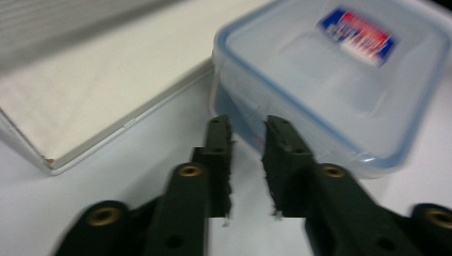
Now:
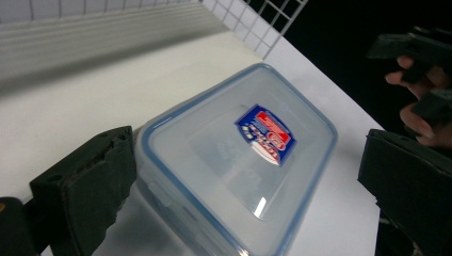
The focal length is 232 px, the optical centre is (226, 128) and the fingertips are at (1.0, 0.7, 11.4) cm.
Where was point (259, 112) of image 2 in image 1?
[344, 14]
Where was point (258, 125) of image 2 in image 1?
[345, 26]
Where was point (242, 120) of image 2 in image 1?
[324, 23]
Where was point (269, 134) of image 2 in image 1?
[360, 35]
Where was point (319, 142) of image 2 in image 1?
[429, 43]
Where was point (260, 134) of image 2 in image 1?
[349, 35]
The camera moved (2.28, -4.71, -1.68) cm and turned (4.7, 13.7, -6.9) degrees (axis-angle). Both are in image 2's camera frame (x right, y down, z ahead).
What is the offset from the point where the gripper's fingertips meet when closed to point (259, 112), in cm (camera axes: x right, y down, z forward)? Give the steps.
Same point in image 1: (344, 14)
Lens distortion: small
With the camera's turn undone = (344, 14) rotated by (-4.7, -13.7, 6.9) degrees = (288, 55)
Parallax in y = 55 - 112 = -57 px
Pixels from centre = 55 - 128 = -73 px
Depth = (focal length · move down - pixels from centre · move ahead) / parallax = (232 · (-4.71) - (-73) · (-1.68)) / (-57) = (-1092.72 - 122.64) / (-57) = -1215.36 / (-57) = 21.3 cm
Right of the camera = (x - centre x) · depth / focal length = (259 - 226) · 21.3 / 232 = 3.0 cm
Down from the camera = (y - centre y) · depth / focal length = (112 - 128) · 21.3 / 232 = -1.5 cm
Offset = (right, down, depth) - fingertips = (3.0, -1.5, 21.3) - (1.0, 0.7, 11.4) = (2.0, -2.2, 9.9) cm
Between the fingers? no
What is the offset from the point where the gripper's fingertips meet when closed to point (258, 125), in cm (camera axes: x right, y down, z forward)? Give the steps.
Same point in image 1: (345, 26)
Lens distortion: small
With the camera's turn undone = (345, 26) rotated by (-4.7, -13.7, 6.9) degrees = (288, 66)
Parallax in y = 66 - 125 = -59 px
Pixels from centre = 66 - 128 = -62 px
Depth = (focal length · move down - pixels from centre · move ahead) / parallax = (232 · (-4.71) - (-62) · (-1.68)) / (-59) = (-1092.72 - 104.16) / (-59) = -1196.88 / (-59) = 20.3 cm
Right of the camera = (x - centre x) · depth / focal length = (258 - 226) · 20.3 / 232 = 2.8 cm
Down from the camera = (y - centre y) · depth / focal length = (125 - 128) · 20.3 / 232 = -0.3 cm
Offset = (right, down, depth) - fingertips = (2.8, -0.3, 20.3) - (1.0, 0.7, 11.4) = (1.8, -1.0, 8.9) cm
Between the fingers? no
